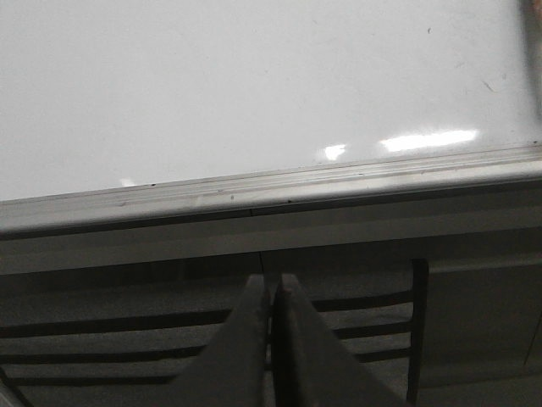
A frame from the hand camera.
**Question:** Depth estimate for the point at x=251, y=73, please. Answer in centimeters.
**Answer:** 25.2 cm

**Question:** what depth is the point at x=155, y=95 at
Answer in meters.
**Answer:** 0.260 m

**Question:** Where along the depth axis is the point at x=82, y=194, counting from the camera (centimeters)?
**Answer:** 26.6 cm

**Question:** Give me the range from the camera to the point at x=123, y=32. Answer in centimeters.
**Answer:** 26.3 cm

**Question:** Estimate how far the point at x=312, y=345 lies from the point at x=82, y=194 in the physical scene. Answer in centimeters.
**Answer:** 22.8 cm

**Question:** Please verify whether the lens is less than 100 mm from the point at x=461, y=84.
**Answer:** no

